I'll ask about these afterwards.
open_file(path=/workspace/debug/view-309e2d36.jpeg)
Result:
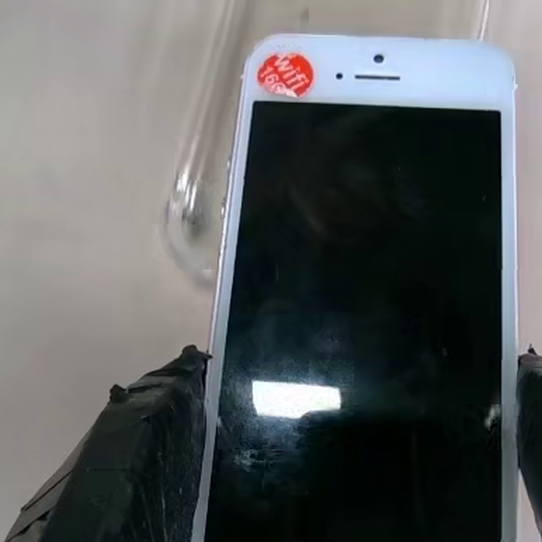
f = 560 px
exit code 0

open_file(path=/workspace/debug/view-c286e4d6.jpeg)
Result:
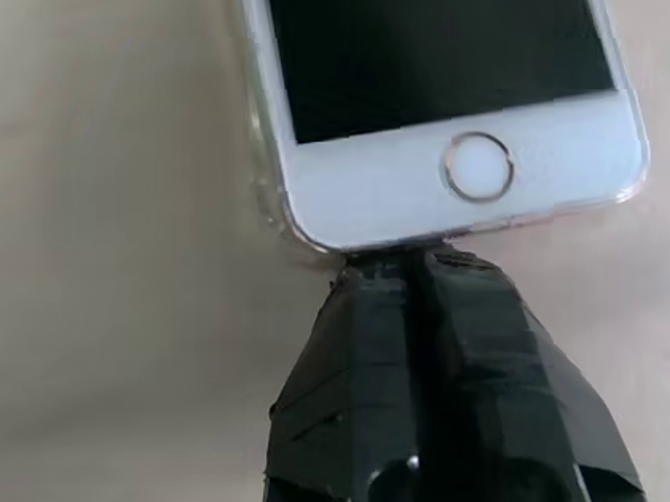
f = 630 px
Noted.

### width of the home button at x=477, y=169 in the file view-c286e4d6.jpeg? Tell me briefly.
Somewhere near 11 mm.

